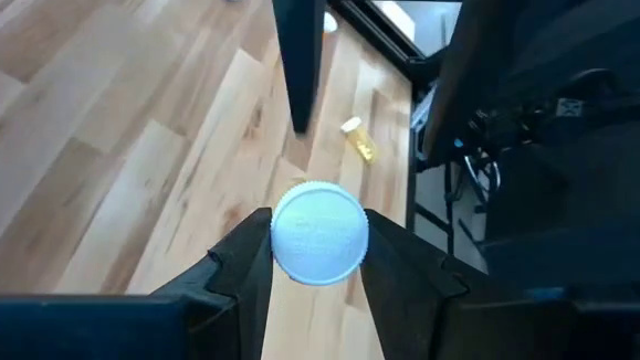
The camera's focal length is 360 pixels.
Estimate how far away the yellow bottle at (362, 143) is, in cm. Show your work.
Actual size ≈ 6.8 cm
Edge pixels: (348, 119), (372, 161)
Size in pixels = √((372 - 348)² + (161 - 119)²) = 48 px
Depth = focal length × actual size / size in pixels = 360 × 6.8 / 48 = 51.0 cm
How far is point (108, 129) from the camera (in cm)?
29.4
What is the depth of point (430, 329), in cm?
6.3
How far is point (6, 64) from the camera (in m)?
0.263
